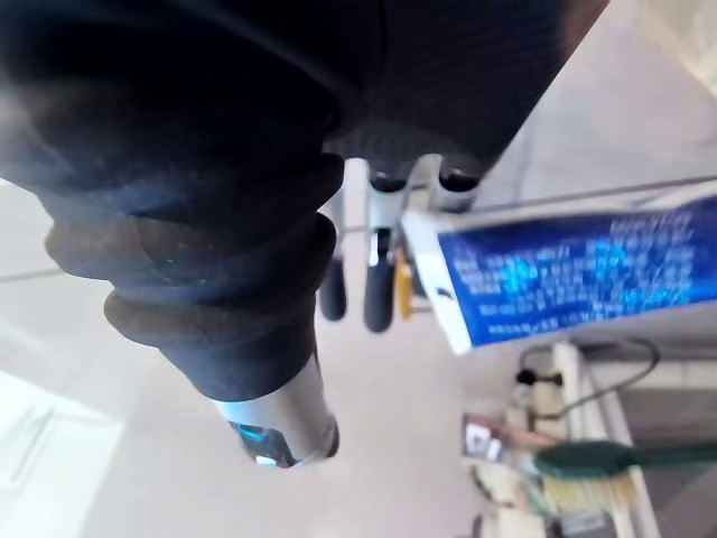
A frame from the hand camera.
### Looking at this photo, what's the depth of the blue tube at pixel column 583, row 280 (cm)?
about 12.2 centimeters

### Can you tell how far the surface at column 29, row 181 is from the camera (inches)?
about 1.6 inches

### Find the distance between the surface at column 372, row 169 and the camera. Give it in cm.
about 10.5 centimeters

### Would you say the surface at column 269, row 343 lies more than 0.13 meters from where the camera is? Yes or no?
no

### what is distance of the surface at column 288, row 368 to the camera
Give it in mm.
about 75 millimeters

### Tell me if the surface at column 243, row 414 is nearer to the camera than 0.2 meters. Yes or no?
yes

